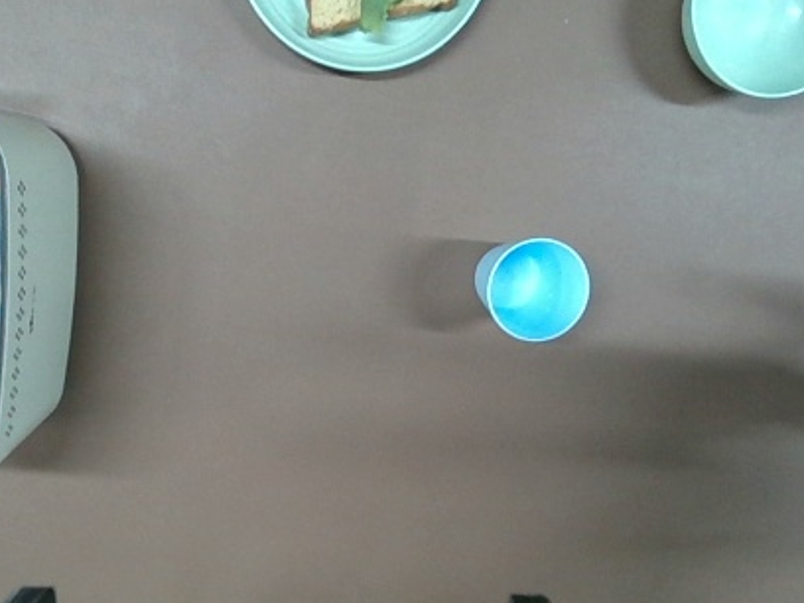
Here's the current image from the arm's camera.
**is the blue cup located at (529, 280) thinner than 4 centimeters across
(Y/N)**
N

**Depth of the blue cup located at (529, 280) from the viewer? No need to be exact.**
Roughly 25 inches from the viewpoint.

